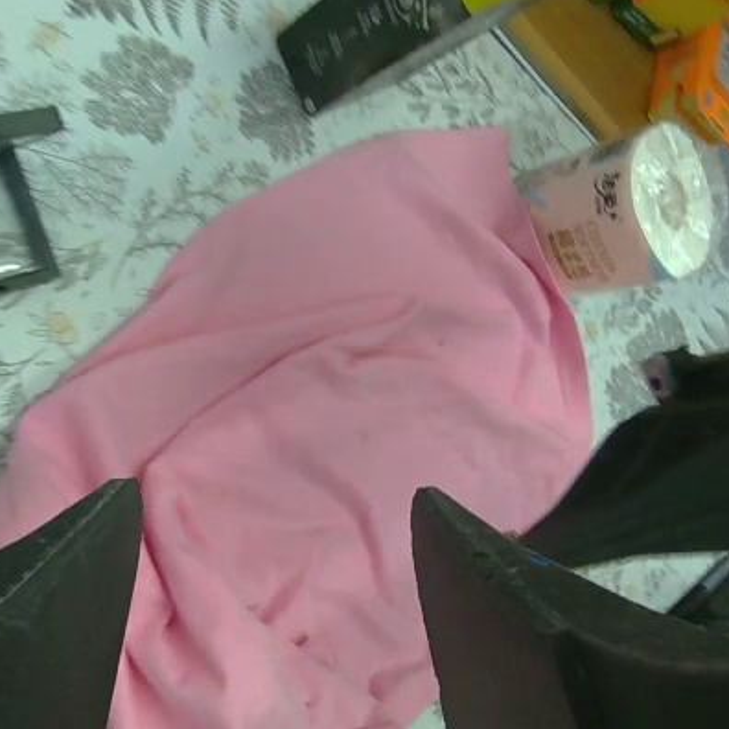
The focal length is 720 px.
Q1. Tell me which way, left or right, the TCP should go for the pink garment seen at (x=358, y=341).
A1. With respect to the fingers, the pink garment is located on the right.

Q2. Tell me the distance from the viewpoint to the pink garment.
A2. The range from the camera to the pink garment is 45.4 cm.

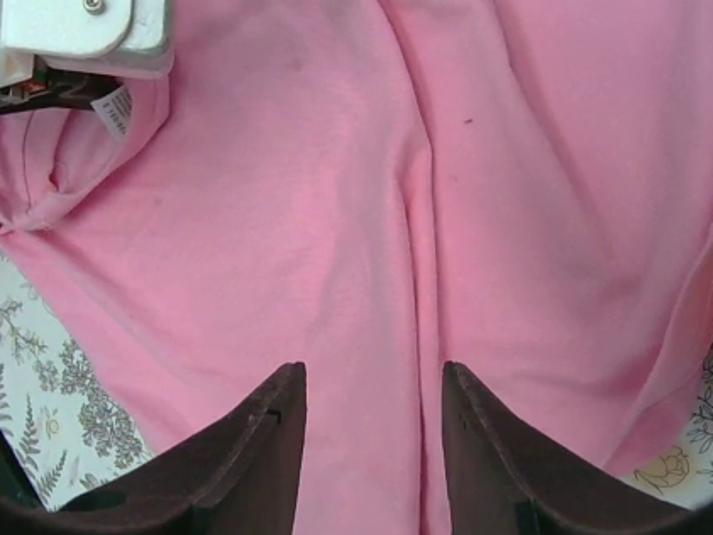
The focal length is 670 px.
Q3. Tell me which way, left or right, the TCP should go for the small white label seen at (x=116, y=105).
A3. With respect to the fingers, the small white label seen at (x=116, y=105) is located on the left.

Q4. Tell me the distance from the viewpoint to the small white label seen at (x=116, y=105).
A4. The range from the camera to the small white label seen at (x=116, y=105) is 31.2 cm.

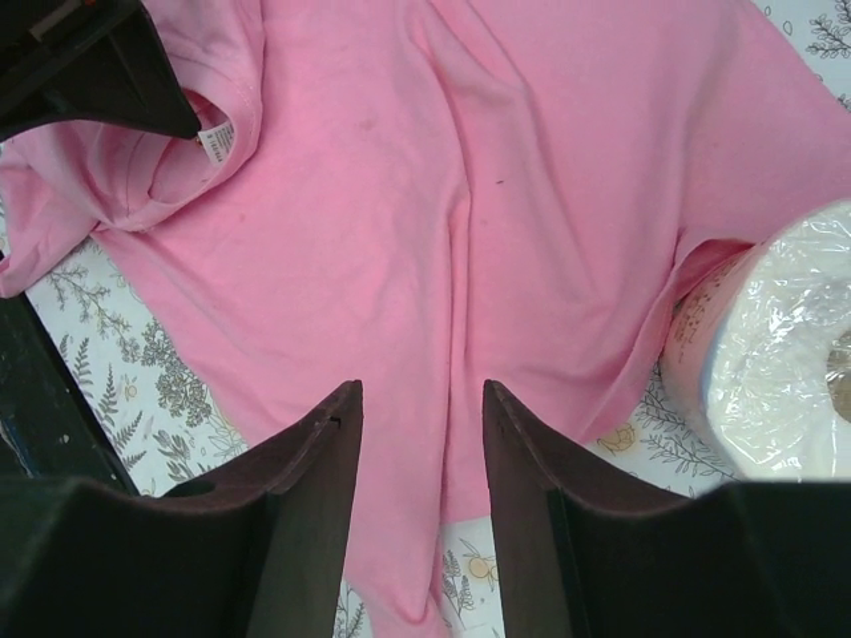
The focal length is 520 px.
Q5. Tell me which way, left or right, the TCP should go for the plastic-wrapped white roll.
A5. With respect to the fingers, the plastic-wrapped white roll is located on the right.

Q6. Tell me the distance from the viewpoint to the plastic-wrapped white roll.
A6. The range from the camera to the plastic-wrapped white roll is 16.1 cm.

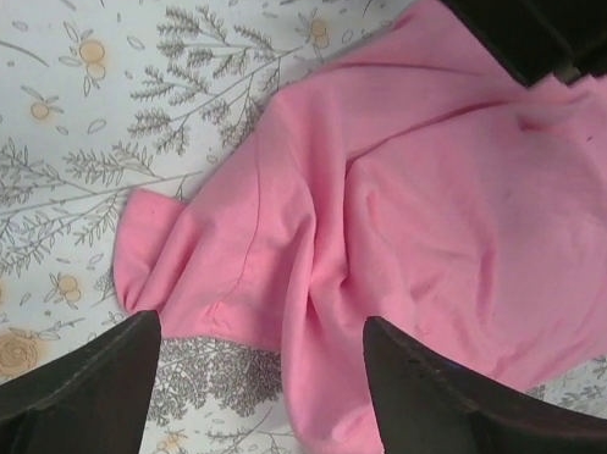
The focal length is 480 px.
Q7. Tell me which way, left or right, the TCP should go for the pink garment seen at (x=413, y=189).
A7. With respect to the fingers, the pink garment is located on the right.

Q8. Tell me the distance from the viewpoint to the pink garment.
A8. The range from the camera to the pink garment is 35.1 cm.

